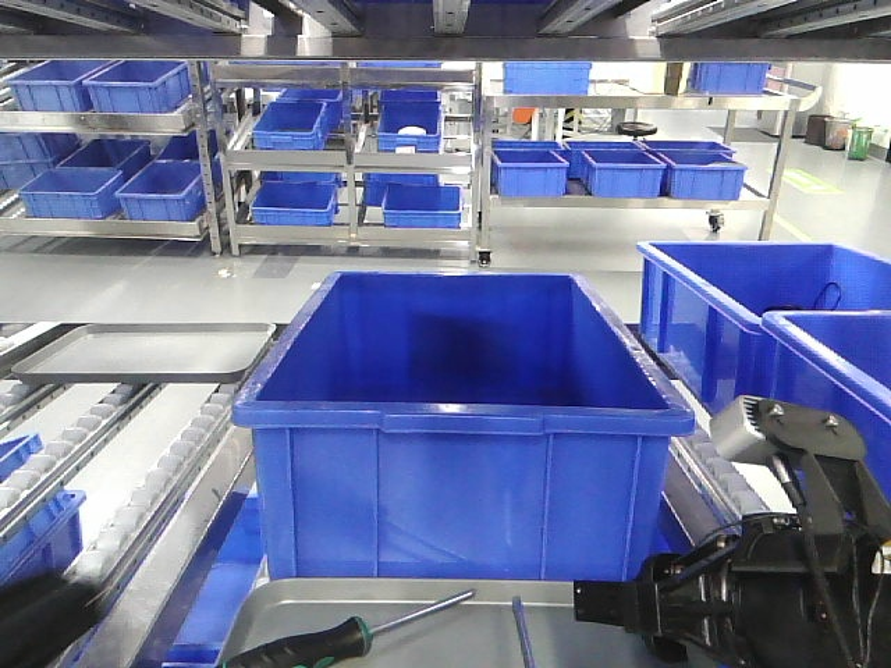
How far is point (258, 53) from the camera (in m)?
1.012
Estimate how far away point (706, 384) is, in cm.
92.1
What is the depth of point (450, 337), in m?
0.979
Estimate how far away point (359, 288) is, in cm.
96.1
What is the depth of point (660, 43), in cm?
100.5
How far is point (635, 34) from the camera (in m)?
1.025
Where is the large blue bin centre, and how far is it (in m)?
(409, 425), 0.510 m
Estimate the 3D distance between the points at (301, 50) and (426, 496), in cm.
74.2
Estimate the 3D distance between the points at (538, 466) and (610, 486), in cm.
6.1
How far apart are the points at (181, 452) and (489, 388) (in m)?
0.418
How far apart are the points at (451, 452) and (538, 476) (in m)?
0.071
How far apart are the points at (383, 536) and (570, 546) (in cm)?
15.4
